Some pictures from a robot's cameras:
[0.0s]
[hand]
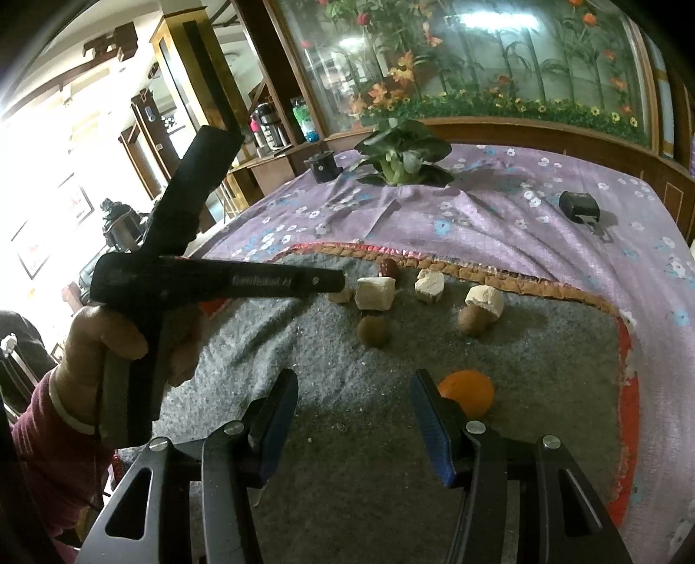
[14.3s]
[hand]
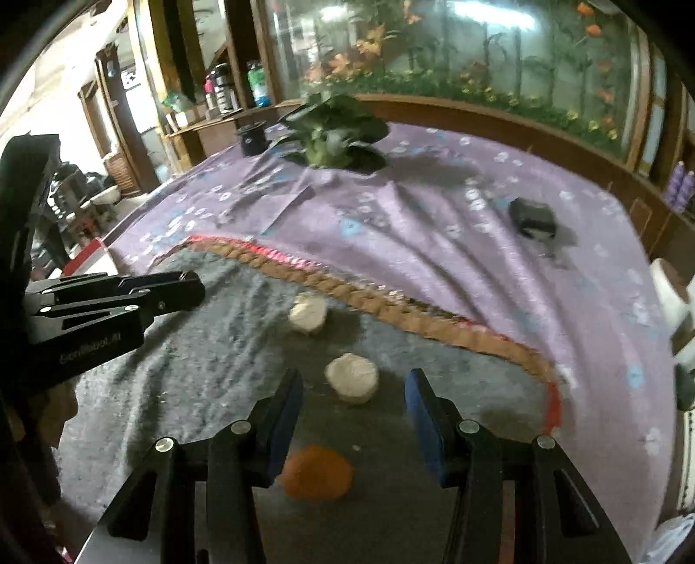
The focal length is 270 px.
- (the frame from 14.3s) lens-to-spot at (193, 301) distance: 15.4 cm
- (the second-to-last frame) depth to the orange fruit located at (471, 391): 12.4 cm
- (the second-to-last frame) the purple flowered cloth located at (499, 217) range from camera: 26.8 cm
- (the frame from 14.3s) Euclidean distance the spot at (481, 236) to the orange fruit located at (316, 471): 23.9 cm
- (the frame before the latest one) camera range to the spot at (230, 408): 19.1 cm
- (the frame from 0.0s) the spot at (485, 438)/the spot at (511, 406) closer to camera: the spot at (485, 438)
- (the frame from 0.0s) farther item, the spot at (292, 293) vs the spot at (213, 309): the spot at (213, 309)
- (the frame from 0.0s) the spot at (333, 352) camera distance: 20.6 cm
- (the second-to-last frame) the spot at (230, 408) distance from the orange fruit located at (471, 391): 17.8 cm
